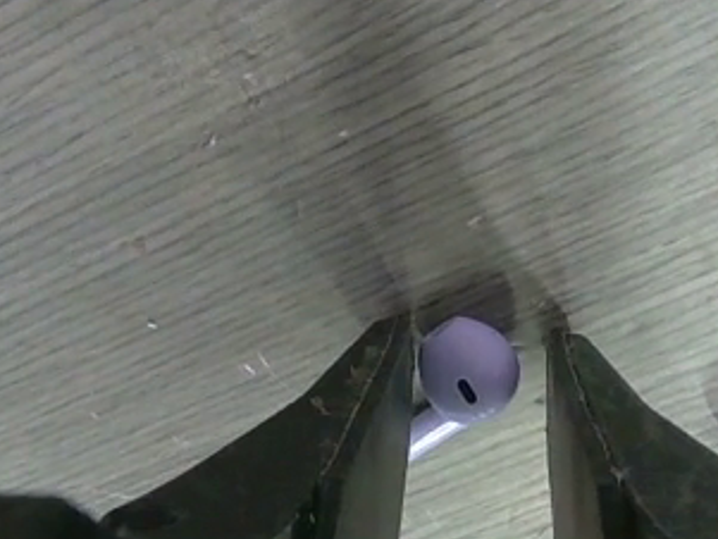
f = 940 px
Q: Tell me which of the spot at (x=172, y=509) and the spot at (x=311, y=110) is more distant from the lens.
A) the spot at (x=311, y=110)
B) the spot at (x=172, y=509)
A: A
Q: Of the spot at (x=65, y=378) and the spot at (x=578, y=72), which one is farther from the camera?
A) the spot at (x=65, y=378)
B) the spot at (x=578, y=72)
A: A
Q: Compute the depth of the spot at (x=22, y=428) in camera coordinates.
A) 2.8 inches
B) 1.8 inches
C) 4.3 inches
D) 6.6 inches
A: D
